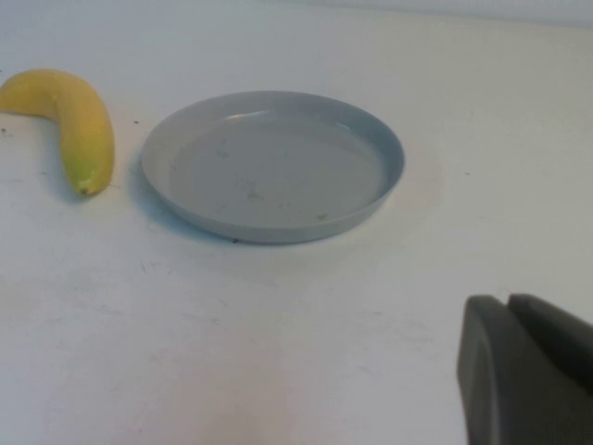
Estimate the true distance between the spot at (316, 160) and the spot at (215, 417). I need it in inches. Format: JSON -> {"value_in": 9}
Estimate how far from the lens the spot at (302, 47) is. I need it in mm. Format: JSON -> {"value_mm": 630}
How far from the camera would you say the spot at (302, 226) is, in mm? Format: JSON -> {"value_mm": 351}
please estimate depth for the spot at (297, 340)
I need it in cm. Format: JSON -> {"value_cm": 30}
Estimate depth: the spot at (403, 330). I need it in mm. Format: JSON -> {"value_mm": 311}
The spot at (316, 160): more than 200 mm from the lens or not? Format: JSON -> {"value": true}
